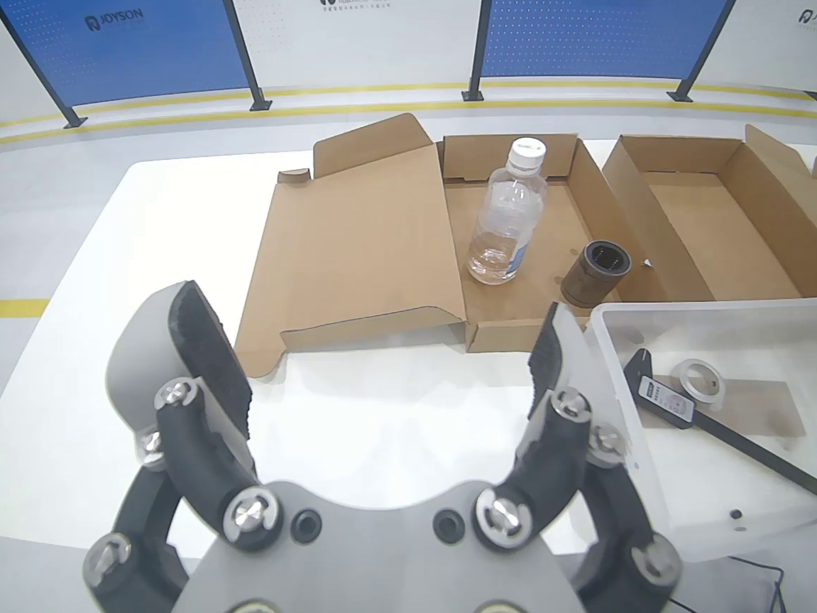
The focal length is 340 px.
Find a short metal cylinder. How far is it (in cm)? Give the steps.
Pixel: (602, 262)
Edge pixels: (577, 258), (612, 289)
Apparent size = sqrt((612 - 577)^2 + (289 - 258)^2) = 47 px
Actual size: about 5.0 cm
Depth = focal length * actual size / apparent size = 340 * 5.0 / 47 = 36.2 cm
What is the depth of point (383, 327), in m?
0.342
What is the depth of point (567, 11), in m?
1.892
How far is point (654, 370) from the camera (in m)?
0.365
